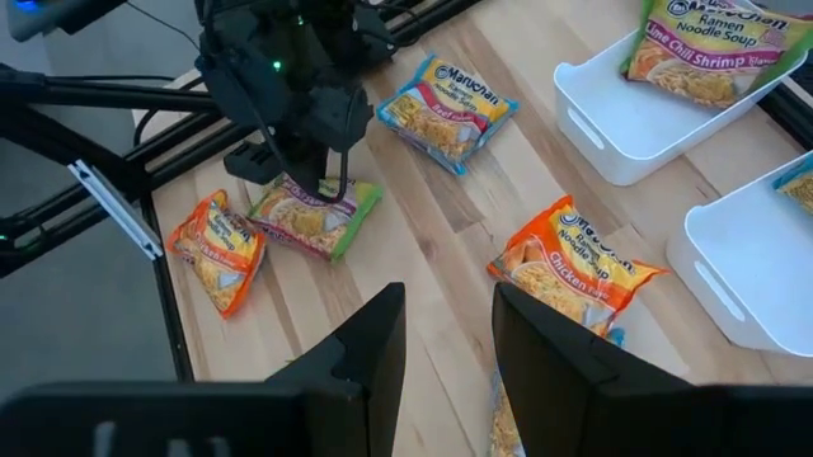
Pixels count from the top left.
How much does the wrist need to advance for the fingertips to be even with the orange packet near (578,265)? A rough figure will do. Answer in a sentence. Moving straight along its axis, the tool tip reaches the level of the orange packet near (578,265) after 26 cm.
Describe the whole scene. Several colourful packets of Maruchan ramen noodle soup lie on a light wooden tabletop, with two white plastic bins on the right that also hold packets. A black robotic arm reaches in from the upper left over one of the packets. The dark jaws of a gripper show at the bottom of the view.
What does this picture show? It shows a robot workspace with ramen noodle packets scattered on a wooden table, white bins at the right and black robotic equipment around them.
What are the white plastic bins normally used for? Holding and organising items
